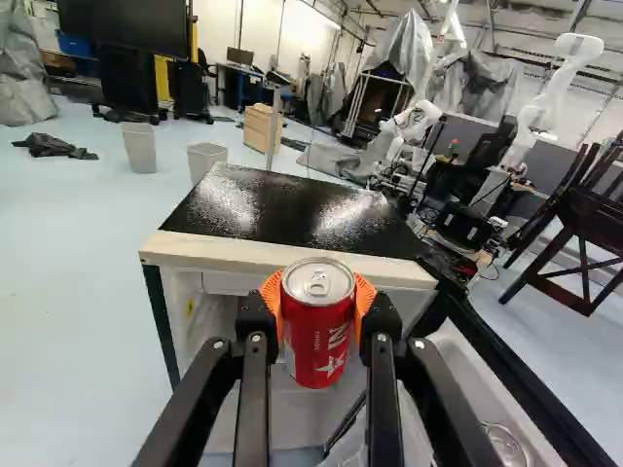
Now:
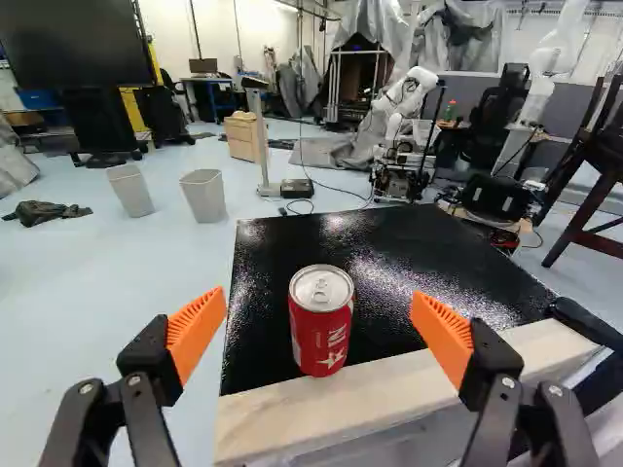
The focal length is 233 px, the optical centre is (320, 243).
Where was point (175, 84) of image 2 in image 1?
[209, 66]
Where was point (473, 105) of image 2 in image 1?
[470, 147]
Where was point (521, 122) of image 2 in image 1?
[501, 166]
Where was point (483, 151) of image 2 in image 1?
[471, 190]
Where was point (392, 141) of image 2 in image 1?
[391, 161]
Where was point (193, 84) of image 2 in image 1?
[226, 70]
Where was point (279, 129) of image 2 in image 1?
[296, 131]
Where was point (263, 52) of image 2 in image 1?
[299, 58]
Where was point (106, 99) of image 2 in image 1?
[139, 62]
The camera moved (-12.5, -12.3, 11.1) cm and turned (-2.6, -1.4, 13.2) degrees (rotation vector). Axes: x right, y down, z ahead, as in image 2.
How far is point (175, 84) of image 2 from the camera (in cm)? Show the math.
Match in image 1: (209, 66)
Lens distortion: small
Without the rotation = (209, 66) rotated by (2.6, 1.4, -13.2) degrees = (173, 82)
Disparity in x = 173 - 175 = -2 px, too small to triangulate
Estimated depth ≈ 547.6 cm
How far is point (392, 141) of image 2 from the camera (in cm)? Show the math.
Match in image 1: (391, 161)
Lens distortion: small
Without the rotation = (391, 161) rotated by (2.6, 1.4, -13.2) degrees = (376, 133)
Disparity in x = 376 - 392 = -16 px
Pixels from centre = 376 - 320 = 56 px
Depth = (focal length × move right - pixels from centre × move ahead) / disparity = (233 × (-12.5) - 56 × 11.1) / (-16) = (-2912.5 - 621.6) / (-16) = -3534.1 / (-16) = 220.9 cm
